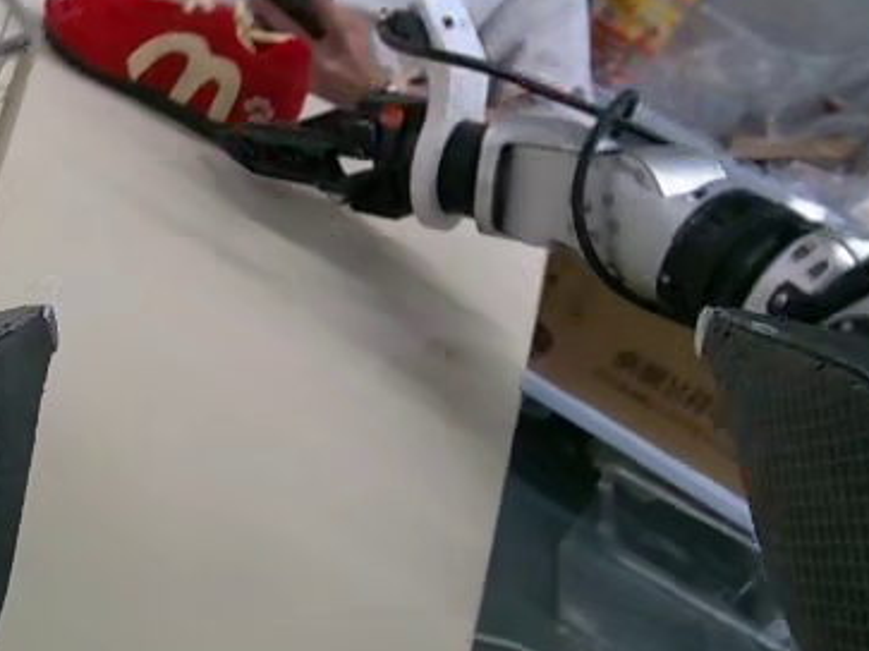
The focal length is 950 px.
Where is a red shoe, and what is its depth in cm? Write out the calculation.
Location: (199, 61)
Endpoints: (165, 110), (184, 6)
Apparent span = √((184 - 165)² + (110 - 6)²) = 106 px
Actual span ≈ 6.0 cm
Distance from the camera = focal length × actual span / apparent span = 950 × 6.0 / 106 = 53.8 cm
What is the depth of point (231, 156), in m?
0.533
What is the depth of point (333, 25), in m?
0.863
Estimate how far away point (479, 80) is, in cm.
46.1
